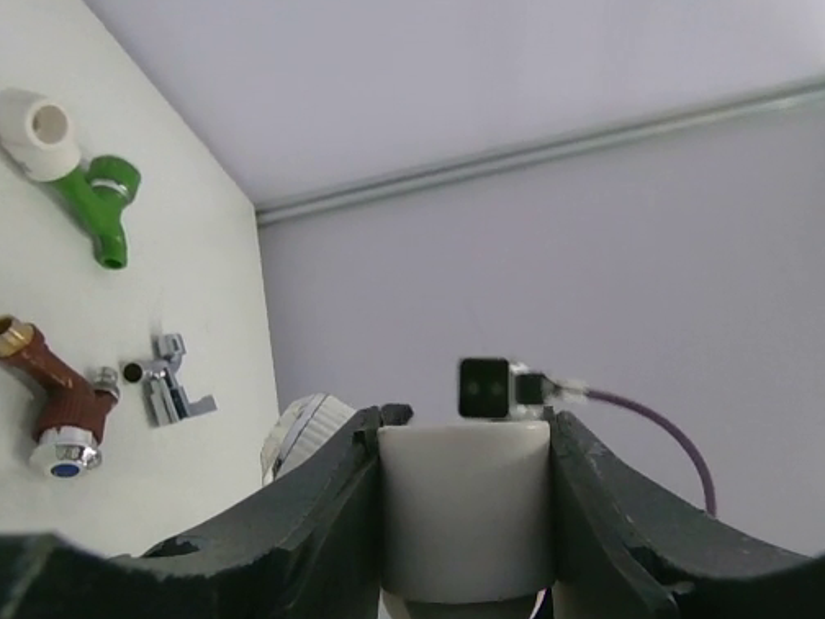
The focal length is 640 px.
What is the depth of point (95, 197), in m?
0.48
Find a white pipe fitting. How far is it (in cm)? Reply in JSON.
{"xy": [33, 125], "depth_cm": 41.2}
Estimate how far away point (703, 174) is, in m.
0.95
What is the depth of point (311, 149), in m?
0.87
